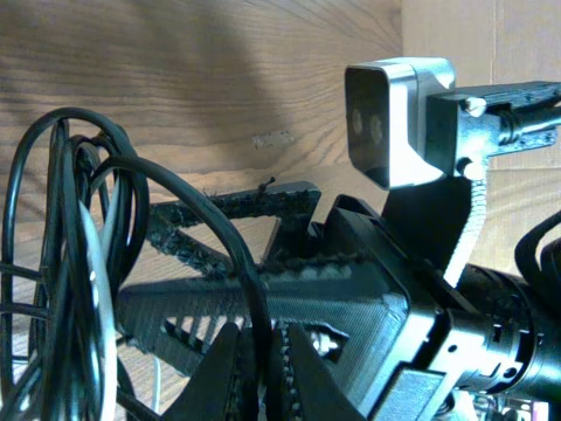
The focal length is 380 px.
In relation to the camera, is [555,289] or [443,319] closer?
[443,319]

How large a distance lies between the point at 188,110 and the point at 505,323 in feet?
0.949

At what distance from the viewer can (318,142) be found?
0.536 meters

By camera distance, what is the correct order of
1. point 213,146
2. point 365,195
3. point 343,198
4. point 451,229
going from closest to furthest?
point 451,229 < point 343,198 < point 213,146 < point 365,195

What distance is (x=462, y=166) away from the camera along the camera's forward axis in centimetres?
11.8

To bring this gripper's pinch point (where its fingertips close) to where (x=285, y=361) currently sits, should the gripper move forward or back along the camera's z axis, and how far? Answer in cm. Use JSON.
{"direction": "back", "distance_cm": 1.9}

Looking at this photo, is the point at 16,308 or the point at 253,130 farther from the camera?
the point at 253,130

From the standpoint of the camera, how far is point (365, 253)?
0.414 ft

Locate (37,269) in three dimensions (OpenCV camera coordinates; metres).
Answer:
(-0.158, 0.038, 0.239)

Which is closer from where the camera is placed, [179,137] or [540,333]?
[540,333]

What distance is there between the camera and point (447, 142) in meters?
0.116

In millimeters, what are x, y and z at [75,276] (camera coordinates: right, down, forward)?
(-59, 19, 105)

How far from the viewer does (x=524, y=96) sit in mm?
121

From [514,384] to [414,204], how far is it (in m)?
0.080

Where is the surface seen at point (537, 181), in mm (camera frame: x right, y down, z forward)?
(484, -54, 733)

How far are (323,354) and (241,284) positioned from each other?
32 millimetres

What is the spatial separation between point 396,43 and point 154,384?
76.9cm

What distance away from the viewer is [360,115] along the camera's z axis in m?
0.137

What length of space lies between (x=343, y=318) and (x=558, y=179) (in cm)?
79.0

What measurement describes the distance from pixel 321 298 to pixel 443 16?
84.0 cm

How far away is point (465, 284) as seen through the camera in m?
0.154

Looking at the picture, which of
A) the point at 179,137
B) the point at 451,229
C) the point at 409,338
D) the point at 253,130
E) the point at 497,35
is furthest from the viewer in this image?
the point at 497,35

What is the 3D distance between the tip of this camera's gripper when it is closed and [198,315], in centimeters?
2.3

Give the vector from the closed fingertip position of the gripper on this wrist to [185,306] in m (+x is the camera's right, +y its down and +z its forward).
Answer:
(-0.022, -0.006, 0.013)

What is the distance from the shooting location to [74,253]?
10.6 centimetres

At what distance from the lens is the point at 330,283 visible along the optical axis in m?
0.108

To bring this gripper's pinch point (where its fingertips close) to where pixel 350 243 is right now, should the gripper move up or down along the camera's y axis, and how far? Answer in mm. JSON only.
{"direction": "up", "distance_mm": 22}
